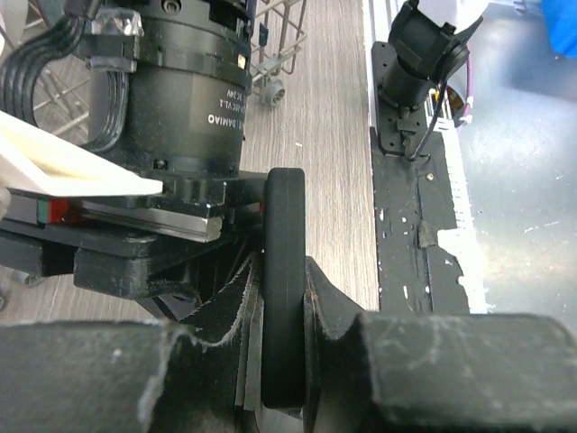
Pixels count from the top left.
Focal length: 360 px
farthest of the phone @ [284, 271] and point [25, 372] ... phone @ [284, 271]
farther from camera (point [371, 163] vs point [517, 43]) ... point [517, 43]
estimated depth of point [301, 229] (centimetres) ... 10.4
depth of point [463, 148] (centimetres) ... 48.8
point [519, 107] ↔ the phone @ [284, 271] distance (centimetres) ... 58.9
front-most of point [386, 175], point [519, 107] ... point [386, 175]
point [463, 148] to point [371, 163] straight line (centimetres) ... 14.1
